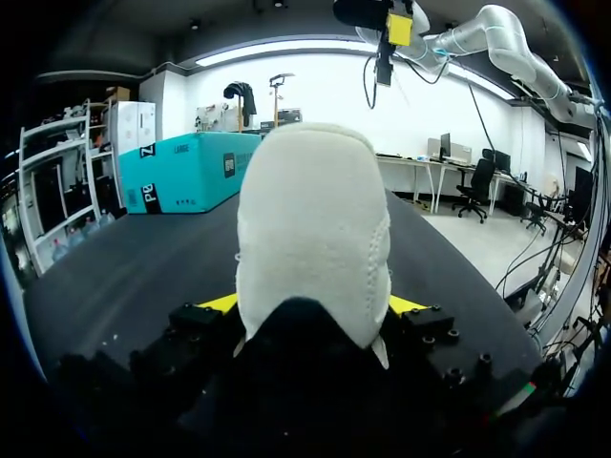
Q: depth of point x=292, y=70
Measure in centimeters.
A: 251 cm.
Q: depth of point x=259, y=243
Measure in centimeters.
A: 7 cm.
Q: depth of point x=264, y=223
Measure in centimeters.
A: 7 cm.
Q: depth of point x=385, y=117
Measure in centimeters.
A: 268 cm.
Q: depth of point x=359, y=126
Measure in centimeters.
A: 277 cm.
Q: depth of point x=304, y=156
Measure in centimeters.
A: 6 cm.
